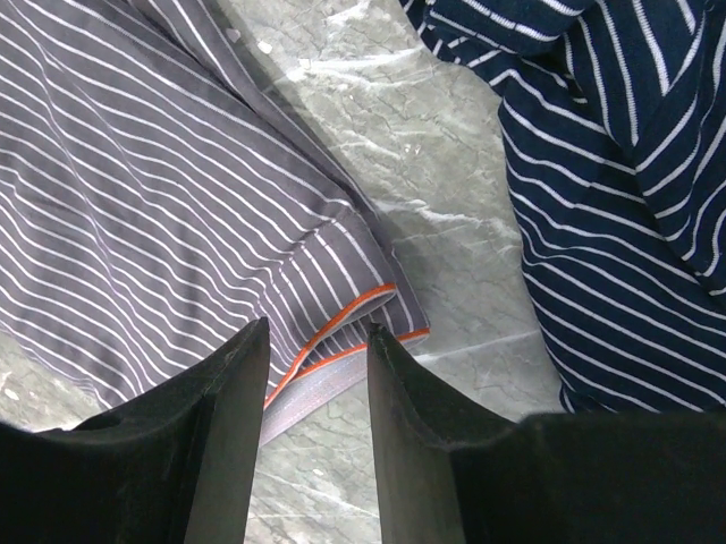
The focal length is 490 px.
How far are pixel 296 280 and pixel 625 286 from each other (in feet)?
0.325

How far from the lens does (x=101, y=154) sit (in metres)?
0.168

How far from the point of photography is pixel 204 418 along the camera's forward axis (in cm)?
7.6

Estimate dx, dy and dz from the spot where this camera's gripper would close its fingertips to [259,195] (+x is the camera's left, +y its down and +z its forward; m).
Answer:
(0.019, -0.042, 0.006)

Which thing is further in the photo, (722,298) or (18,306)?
(18,306)

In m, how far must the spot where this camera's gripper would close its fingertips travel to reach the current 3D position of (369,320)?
0.021

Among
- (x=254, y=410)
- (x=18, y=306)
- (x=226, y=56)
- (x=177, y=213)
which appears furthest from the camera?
(x=18, y=306)

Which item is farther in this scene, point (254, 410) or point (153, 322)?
point (153, 322)

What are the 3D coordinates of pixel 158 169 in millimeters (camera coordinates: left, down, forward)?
(70, -35, 163)

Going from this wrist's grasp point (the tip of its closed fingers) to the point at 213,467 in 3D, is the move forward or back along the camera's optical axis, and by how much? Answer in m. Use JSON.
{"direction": "back", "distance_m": 0.069}

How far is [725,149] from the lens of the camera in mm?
113

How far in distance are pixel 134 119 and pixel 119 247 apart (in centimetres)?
5.4

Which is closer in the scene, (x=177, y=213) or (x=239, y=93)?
(x=239, y=93)

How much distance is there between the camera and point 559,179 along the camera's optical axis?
12.6 cm

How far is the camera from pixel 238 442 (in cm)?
9.9

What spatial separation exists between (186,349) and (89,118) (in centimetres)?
9.1

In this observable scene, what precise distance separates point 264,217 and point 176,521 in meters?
0.108

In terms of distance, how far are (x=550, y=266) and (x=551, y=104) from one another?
0.052 metres

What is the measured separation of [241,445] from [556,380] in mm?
117

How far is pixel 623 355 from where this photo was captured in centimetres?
15.4

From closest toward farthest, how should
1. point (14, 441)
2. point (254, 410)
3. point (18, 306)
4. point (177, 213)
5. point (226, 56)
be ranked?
1. point (14, 441)
2. point (254, 410)
3. point (226, 56)
4. point (177, 213)
5. point (18, 306)

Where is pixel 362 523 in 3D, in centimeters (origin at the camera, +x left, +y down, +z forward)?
(0.0, 11.7, 22.9)

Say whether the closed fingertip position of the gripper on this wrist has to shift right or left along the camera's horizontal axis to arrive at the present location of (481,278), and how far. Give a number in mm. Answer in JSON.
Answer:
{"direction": "right", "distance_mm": 53}

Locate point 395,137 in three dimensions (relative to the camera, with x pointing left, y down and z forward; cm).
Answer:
(-1.0, -4.1, 15.1)

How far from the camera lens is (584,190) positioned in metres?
0.127

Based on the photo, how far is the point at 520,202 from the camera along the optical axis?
135 millimetres

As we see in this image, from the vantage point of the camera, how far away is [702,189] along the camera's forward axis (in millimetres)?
120
